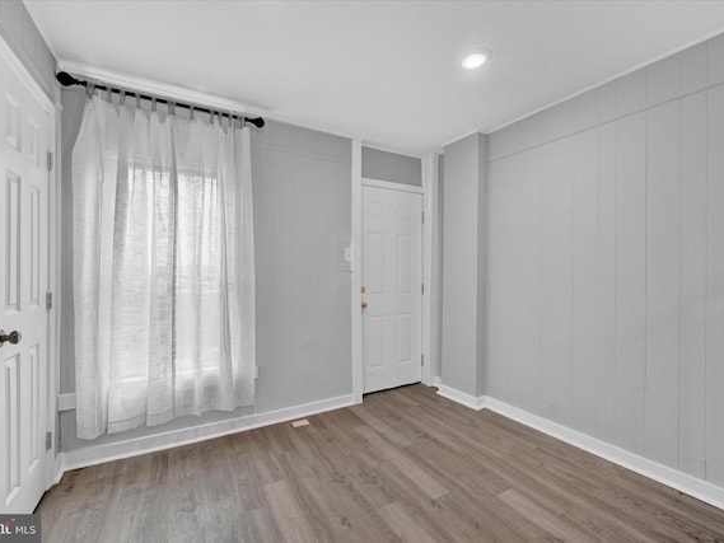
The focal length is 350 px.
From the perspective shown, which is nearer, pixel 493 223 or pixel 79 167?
pixel 79 167

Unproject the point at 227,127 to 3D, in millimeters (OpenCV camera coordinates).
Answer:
(-1068, -1137, 2773)

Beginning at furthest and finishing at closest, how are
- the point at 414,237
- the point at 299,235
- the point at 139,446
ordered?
the point at 414,237 > the point at 299,235 > the point at 139,446

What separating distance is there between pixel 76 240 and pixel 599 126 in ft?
12.1

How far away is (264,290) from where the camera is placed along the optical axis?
3.03 meters

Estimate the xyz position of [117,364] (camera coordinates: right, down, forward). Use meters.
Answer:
(-1.65, 0.63, 2.37)

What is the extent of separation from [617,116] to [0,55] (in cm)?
347

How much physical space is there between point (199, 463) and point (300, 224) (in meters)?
2.01

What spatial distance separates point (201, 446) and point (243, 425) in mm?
355

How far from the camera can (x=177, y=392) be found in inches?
102

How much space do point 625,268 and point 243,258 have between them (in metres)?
2.78

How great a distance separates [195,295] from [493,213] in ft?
8.98

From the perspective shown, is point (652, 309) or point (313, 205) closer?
point (652, 309)

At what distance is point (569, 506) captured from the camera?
6.55 feet

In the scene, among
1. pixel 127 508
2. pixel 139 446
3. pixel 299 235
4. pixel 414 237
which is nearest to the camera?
pixel 127 508

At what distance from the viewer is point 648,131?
7.60 feet

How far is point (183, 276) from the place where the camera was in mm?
2584

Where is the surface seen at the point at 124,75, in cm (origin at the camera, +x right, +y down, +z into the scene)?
(-164, -135, 241)

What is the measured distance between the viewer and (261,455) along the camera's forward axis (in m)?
2.53

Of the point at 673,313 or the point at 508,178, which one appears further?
the point at 508,178

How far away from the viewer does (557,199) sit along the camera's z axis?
2845mm

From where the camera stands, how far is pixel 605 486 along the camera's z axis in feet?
7.14

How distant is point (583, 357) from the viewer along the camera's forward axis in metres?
2.67
